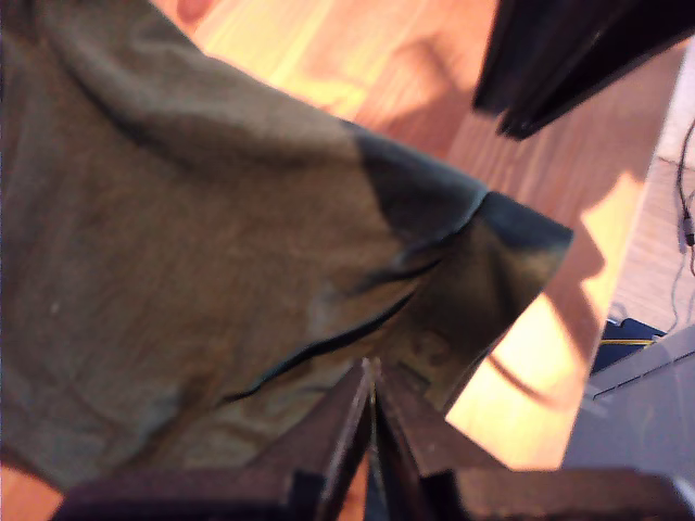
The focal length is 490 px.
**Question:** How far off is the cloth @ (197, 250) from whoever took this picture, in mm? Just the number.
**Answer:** 210

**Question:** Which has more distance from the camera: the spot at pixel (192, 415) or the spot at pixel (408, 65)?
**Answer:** spot at pixel (408, 65)

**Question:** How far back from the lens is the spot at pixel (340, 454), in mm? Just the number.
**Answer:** 84

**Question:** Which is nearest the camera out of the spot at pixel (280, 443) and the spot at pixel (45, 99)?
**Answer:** spot at pixel (280, 443)

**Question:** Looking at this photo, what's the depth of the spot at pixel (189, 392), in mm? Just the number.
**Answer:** 191

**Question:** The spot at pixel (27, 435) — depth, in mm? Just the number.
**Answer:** 185

